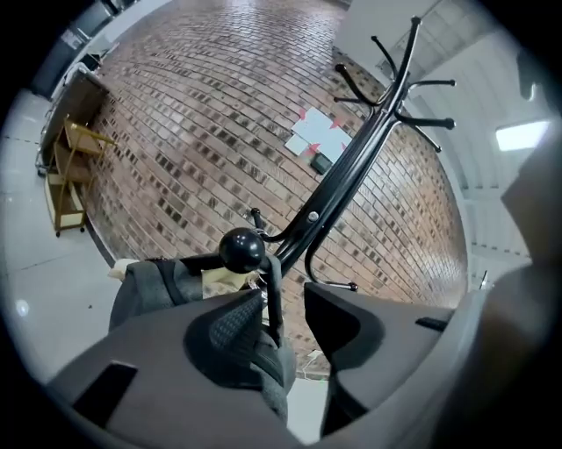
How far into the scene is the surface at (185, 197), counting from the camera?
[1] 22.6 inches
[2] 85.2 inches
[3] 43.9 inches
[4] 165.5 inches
[1]
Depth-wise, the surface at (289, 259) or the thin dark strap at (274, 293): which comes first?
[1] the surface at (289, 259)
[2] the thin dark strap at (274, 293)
[2]
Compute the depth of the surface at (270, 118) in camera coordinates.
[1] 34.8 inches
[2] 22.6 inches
[2]
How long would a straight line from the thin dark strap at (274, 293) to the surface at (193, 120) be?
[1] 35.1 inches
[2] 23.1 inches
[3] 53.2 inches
[1]
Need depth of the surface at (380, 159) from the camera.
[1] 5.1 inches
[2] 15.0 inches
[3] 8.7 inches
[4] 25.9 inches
[4]
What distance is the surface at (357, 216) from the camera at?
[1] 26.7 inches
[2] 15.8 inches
[1]
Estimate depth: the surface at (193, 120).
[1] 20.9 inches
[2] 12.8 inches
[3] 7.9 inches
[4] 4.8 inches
[1]
